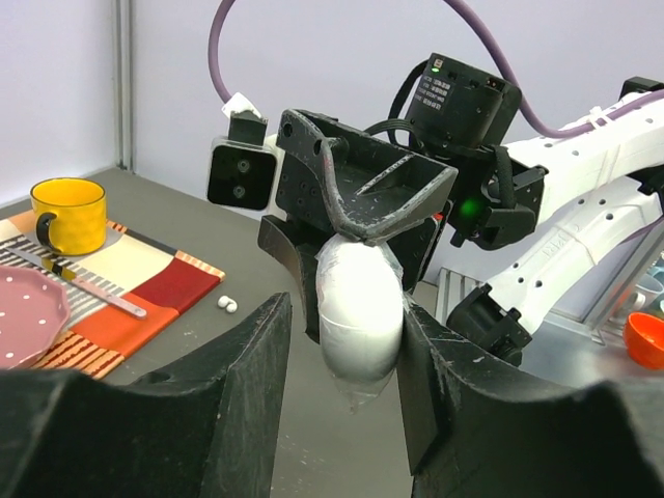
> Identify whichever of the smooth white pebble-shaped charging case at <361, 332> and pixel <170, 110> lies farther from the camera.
Pixel <170, 110>.
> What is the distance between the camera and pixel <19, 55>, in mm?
Around 614 millimeters.
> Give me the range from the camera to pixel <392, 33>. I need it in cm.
Around 65.5 centimeters.
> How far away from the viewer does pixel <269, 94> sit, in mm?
Around 757 millimeters.
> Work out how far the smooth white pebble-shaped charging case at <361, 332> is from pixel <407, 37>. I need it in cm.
Around 65.9 centimeters.
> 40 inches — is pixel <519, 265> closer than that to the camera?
Yep.
